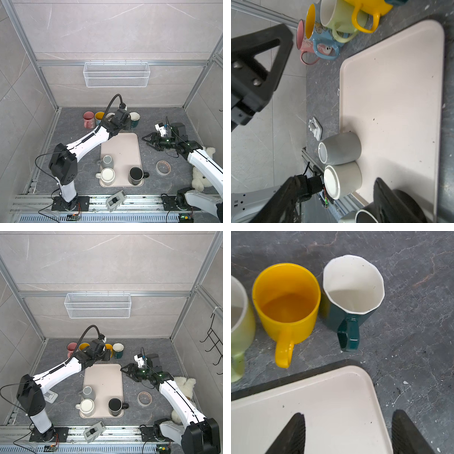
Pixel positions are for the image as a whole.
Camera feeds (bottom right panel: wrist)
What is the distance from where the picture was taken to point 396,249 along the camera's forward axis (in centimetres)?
42.2

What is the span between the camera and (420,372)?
35.3cm

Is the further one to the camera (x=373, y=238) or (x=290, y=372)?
(x=373, y=238)

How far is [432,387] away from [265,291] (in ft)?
1.04

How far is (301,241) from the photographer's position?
372mm

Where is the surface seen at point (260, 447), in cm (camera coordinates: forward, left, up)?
(27.3, 10.7, -12.5)

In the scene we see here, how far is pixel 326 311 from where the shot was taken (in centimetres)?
25.9

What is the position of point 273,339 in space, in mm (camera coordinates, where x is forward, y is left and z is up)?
(292, 103, 6)

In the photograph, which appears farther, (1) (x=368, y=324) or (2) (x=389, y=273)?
(2) (x=389, y=273)

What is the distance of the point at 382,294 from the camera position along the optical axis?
24.6 cm

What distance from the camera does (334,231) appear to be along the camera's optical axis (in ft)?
1.30

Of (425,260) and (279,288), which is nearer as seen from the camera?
(279,288)

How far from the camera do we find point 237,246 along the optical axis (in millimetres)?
340

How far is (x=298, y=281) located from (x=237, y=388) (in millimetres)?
167

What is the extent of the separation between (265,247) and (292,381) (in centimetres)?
24.2

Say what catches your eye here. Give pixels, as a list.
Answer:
- dark green mug (352, 289)

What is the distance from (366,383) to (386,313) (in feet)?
0.44

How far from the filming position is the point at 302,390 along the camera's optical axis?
0.986 feet
